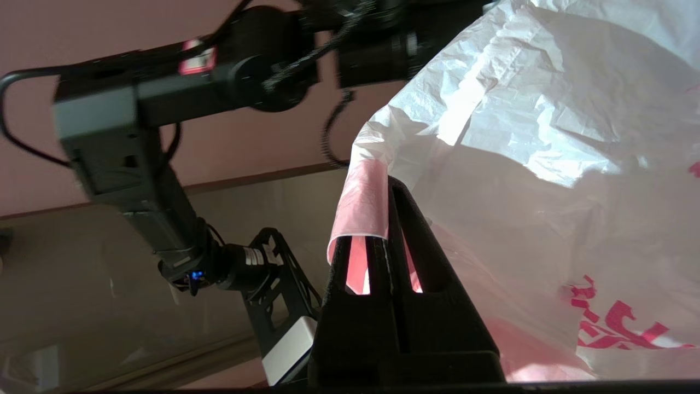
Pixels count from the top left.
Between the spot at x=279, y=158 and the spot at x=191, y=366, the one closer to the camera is the spot at x=279, y=158.
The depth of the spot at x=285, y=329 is 60.7 cm.
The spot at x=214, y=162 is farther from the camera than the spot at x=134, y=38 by 14.3 cm.
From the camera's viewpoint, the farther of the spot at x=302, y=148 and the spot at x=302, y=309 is the spot at x=302, y=148.
